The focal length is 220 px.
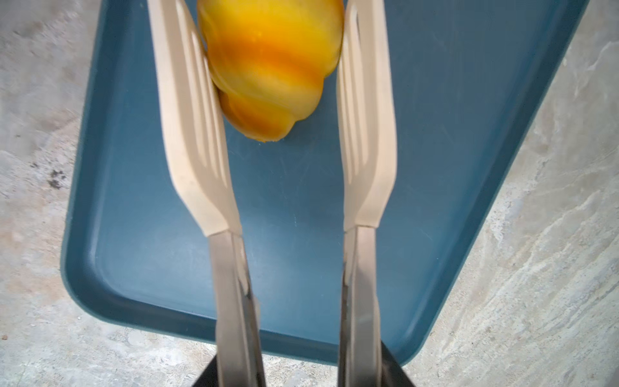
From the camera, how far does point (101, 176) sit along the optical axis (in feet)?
0.432

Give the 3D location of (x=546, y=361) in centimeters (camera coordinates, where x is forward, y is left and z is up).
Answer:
(24.0, -27.6, -15.6)

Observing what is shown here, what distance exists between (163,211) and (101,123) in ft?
0.184

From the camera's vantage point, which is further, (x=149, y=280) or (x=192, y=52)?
(x=149, y=280)

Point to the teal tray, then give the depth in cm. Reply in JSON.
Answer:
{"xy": [151, 251], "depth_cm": 14.6}

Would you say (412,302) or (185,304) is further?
(412,302)

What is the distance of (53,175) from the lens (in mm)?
132

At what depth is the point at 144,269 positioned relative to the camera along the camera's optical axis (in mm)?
148

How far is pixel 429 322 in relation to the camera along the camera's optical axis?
0.184 metres

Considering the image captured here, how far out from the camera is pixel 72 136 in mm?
129

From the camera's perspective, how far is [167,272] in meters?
0.151

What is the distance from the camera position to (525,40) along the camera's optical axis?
0.153 m

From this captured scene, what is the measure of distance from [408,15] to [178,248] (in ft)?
0.680

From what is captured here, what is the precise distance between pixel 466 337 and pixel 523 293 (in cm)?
6.8

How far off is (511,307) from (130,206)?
34.1 centimetres

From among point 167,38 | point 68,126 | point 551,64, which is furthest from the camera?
point 551,64

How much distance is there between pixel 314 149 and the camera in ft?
0.482

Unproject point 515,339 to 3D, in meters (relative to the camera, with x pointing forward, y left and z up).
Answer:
(0.225, -0.227, -0.126)
